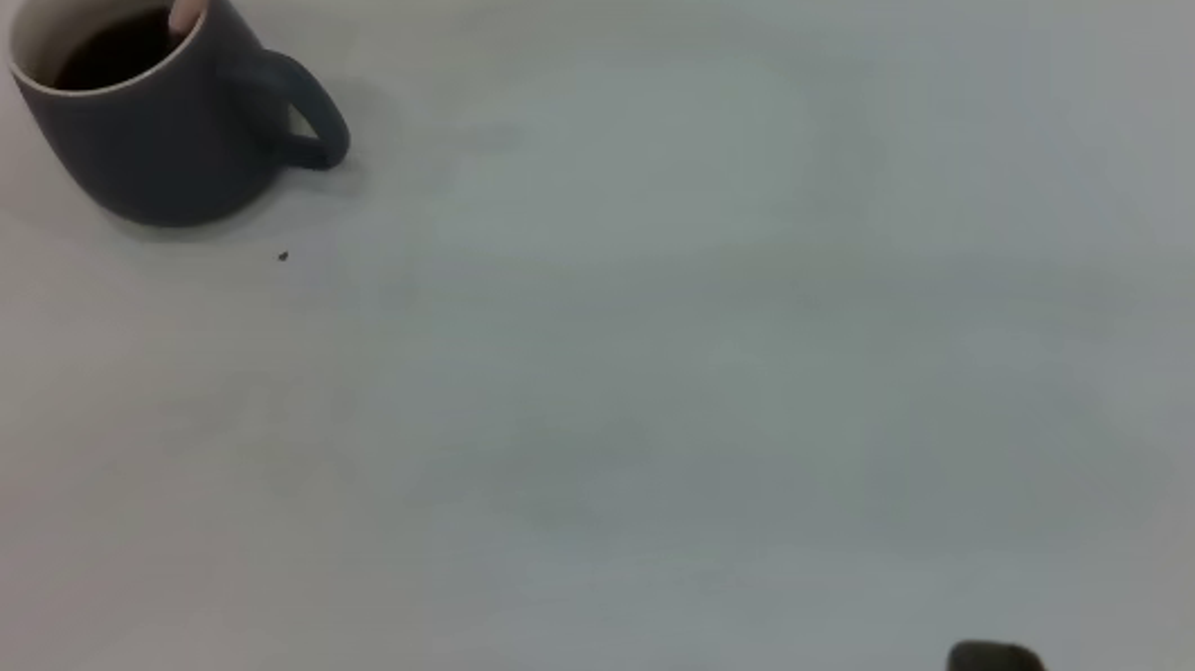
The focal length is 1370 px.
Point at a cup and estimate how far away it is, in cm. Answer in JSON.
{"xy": [154, 138], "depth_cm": 53.8}
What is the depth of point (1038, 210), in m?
0.58
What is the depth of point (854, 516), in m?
0.51
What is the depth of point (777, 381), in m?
0.54
